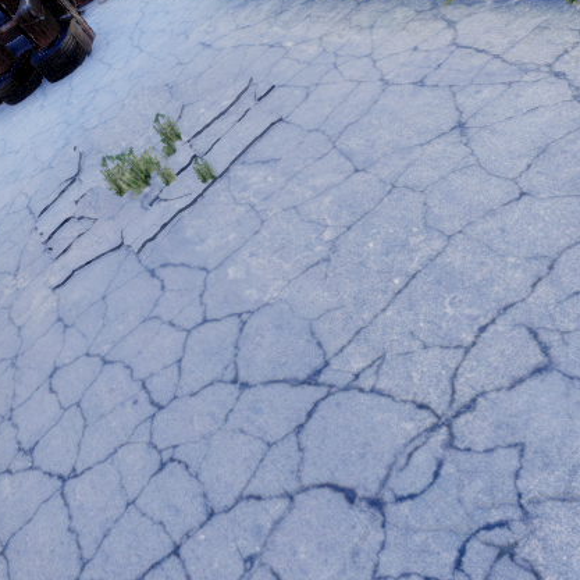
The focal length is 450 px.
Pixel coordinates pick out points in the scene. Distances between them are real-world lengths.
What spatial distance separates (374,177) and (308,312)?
4.87 ft

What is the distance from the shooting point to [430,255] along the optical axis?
342cm

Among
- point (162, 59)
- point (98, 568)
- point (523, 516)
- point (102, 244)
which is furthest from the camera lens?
point (162, 59)

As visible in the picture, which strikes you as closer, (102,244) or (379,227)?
(379,227)

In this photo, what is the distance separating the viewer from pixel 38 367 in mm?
4417

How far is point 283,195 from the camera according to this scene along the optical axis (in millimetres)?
4554

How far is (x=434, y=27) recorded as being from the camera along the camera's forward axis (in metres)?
5.31

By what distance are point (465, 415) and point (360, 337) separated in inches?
33.9

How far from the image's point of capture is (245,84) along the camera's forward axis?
20.1 ft

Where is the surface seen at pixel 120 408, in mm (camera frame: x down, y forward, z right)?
(1024, 3640, -1467)

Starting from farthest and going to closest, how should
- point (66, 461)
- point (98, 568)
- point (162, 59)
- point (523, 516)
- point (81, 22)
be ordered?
point (81, 22)
point (162, 59)
point (66, 461)
point (98, 568)
point (523, 516)

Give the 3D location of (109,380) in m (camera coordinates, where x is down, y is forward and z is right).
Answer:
(0.84, 3.90, -1.67)

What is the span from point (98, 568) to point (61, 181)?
240 inches

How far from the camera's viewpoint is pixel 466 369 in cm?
278

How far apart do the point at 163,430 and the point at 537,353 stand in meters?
2.60

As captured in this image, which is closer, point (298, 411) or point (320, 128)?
point (298, 411)

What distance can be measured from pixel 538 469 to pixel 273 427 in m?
1.54

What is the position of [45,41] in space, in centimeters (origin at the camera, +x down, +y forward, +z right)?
(-588, 1057, -586)

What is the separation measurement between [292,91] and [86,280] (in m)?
3.42

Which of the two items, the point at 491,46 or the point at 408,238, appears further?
the point at 491,46

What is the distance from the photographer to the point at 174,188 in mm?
5429

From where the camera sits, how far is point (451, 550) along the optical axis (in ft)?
7.32

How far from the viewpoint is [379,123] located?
183 inches
